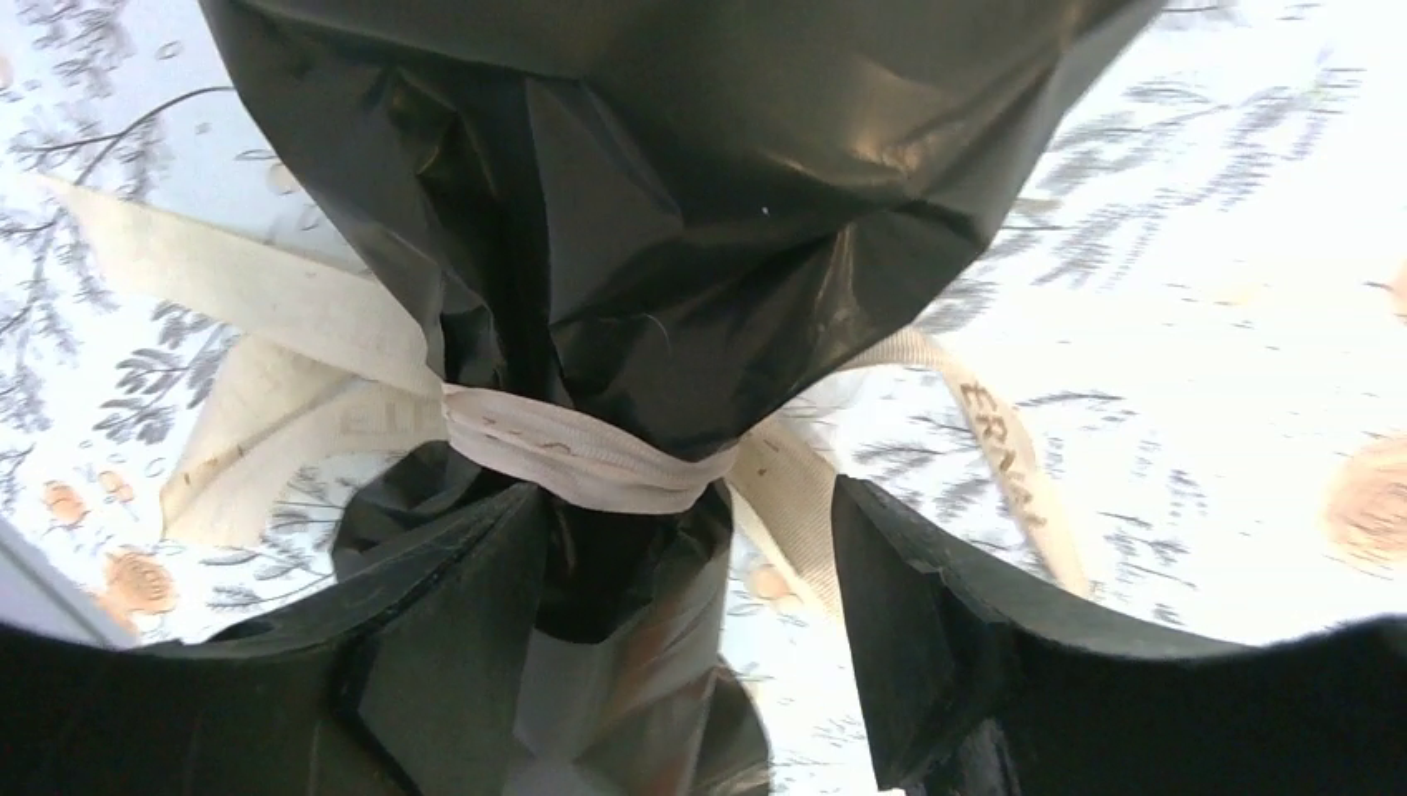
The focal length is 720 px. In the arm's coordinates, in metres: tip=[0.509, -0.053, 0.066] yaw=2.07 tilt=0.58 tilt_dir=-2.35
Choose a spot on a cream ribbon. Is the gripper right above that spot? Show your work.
Cream ribbon: pixel (329, 390)
Going straight down, the gripper lands at: (696, 495)
Error right in the image ≈ -0.123 m
Error up in the image ≈ 0.001 m
Image right, in the arm's axes = (cos(yaw), sin(yaw)) = (cos(2.07), sin(2.07)) = (-0.479, 0.878)
Image up, in the arm's axes = (-sin(yaw), cos(yaw)) = (-0.878, -0.479)
Move = error right * image right + error up * image up = -0.123 * (-0.479, 0.878) + 0.001 * (-0.878, -0.479) = (0.058, -0.108) m
Goal = tip + move = (0.509, -0.053) + (0.058, -0.108) = (0.567, -0.161) m
Distance to move = sqrt(0.058^2 + (-0.108)^2) = 0.123 m
Lined up (within 0.02 m)? 0.123 >= 0.02, so no
